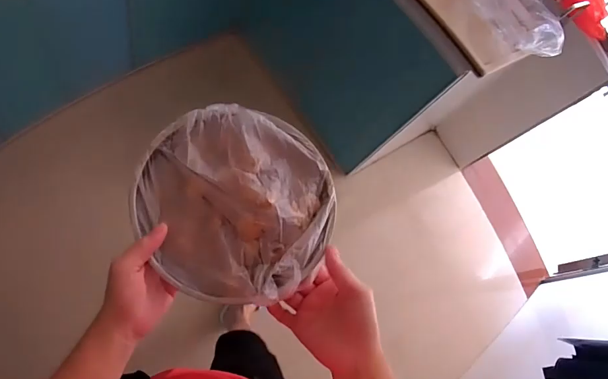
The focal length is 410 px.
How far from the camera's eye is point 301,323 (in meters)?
0.404

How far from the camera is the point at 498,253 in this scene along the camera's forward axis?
160.1 cm

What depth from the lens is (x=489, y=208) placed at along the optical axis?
3590 millimetres

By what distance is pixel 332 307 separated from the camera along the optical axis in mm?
398

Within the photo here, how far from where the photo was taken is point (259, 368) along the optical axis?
2.496ft

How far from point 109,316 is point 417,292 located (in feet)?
5.308

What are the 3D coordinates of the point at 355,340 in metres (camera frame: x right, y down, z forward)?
(0.053, 0.143, 0.372)

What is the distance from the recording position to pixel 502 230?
386.5 cm

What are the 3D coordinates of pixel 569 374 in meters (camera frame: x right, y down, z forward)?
(0.803, 0.471, 0.901)

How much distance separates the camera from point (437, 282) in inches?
66.19

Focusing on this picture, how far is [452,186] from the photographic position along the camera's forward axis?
5.703ft

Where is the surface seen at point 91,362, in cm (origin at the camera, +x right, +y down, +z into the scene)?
(-19.8, 15.9, 31.6)

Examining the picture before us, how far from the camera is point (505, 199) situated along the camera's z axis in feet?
10.988
